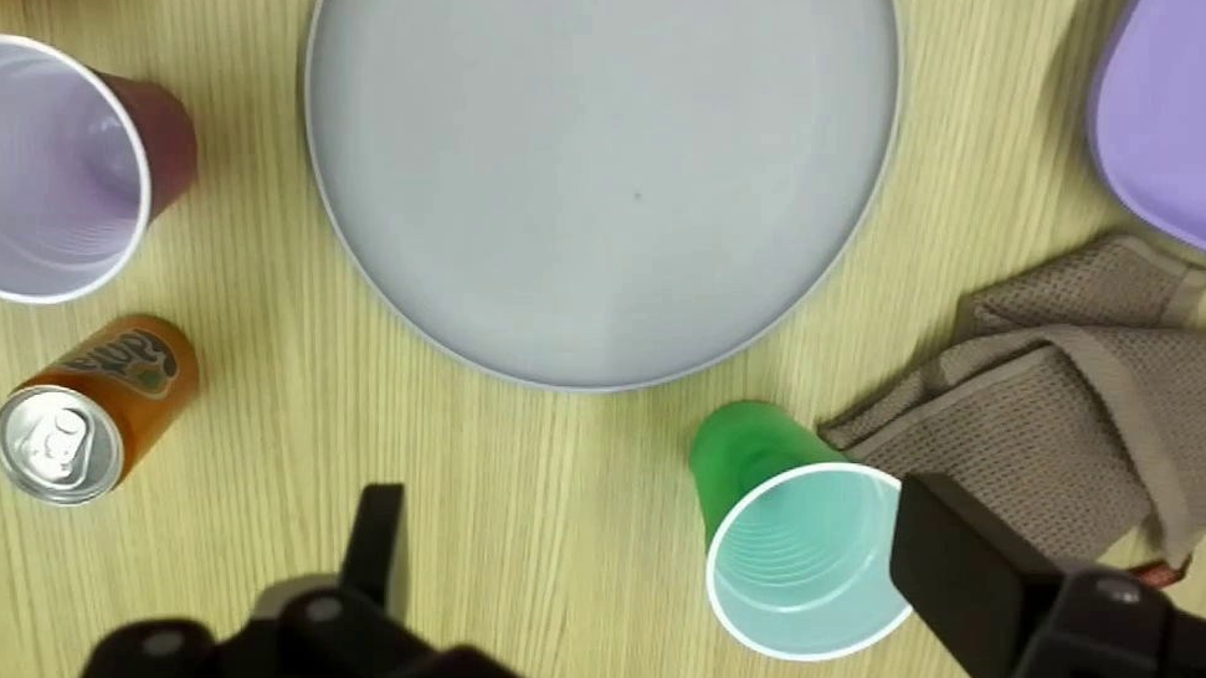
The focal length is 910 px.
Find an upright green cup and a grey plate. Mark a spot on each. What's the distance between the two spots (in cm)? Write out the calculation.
Upright green cup: pixel (735, 472), depth ≈ 39.6 cm
Grey plate: pixel (603, 185), depth ≈ 43.0 cm
Offset across the image ≈ 14.4 cm
Depth offset = 43.0 - 39.6 = 3.4 cm
Distance = √(offset across the image² + depth offset²) = √(14.4² + 3.4²) = 14.8 cm
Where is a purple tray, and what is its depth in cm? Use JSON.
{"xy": [1186, 112], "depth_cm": 41.4}
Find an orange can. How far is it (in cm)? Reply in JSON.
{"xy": [138, 385], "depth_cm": 40.0}
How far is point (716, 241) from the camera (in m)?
0.438
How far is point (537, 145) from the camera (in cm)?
42.4
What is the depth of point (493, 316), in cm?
45.1
